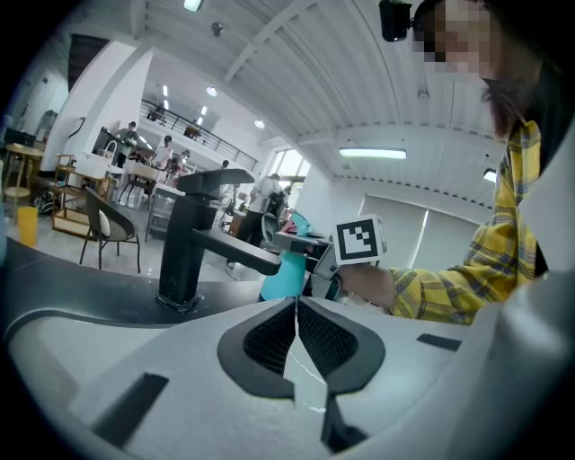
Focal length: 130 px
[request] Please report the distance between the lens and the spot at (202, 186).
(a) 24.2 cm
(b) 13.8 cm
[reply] (b) 13.8 cm
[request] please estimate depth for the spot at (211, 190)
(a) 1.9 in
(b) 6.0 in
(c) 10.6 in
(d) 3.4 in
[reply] (b) 6.0 in
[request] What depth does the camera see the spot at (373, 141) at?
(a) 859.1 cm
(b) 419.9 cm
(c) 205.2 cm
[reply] (c) 205.2 cm
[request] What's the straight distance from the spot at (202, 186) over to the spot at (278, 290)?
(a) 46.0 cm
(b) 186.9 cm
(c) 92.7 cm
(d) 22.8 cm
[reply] (d) 22.8 cm
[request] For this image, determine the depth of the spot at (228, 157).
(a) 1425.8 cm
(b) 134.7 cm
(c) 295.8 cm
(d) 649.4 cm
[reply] (d) 649.4 cm
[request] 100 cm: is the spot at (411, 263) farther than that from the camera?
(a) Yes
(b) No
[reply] (a) Yes
